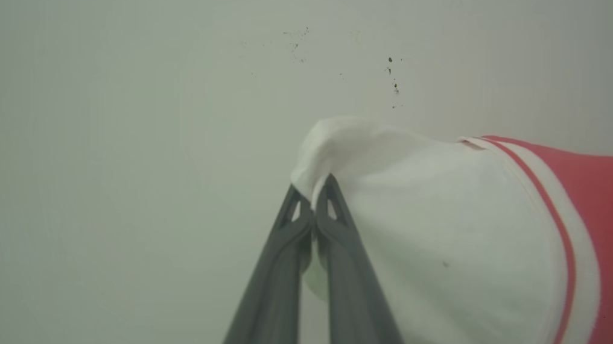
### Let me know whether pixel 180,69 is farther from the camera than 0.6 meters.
nope

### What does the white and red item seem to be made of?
Cloth or fabric

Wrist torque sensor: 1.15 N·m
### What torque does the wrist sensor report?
1.15 N·m

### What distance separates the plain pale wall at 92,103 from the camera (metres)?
0.284 meters

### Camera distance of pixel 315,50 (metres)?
0.293 meters

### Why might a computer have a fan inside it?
A fan moves air over the hot parts to keep them from overheating.

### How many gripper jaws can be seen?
Two

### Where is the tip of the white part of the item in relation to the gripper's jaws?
The tip of the white part is held between the gripper's jaws.

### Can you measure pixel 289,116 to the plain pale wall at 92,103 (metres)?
0.185 meters

